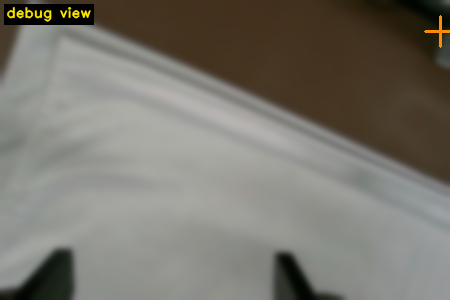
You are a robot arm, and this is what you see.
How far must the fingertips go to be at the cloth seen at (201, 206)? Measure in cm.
Around 18.6 centimetres
